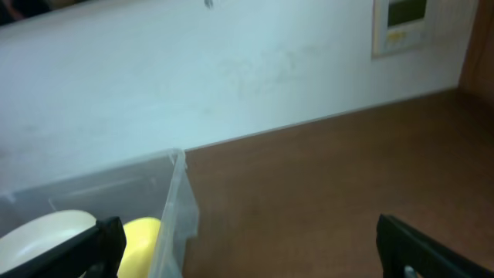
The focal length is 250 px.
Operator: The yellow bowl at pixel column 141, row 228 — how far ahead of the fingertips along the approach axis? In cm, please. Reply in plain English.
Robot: The forward distance from the fingertips along the tool axis to the yellow bowl at pixel column 141, row 228 is 23.3 centimeters.
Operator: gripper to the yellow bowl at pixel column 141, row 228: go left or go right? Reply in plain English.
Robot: To center on the yellow bowl at pixel column 141, row 228, the arm must translate left.
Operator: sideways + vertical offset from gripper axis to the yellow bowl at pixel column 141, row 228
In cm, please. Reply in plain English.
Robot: The sideways and vertical offset from the gripper's axis to the yellow bowl at pixel column 141, row 228 is 16.8 centimeters left and 23.0 centimeters down.
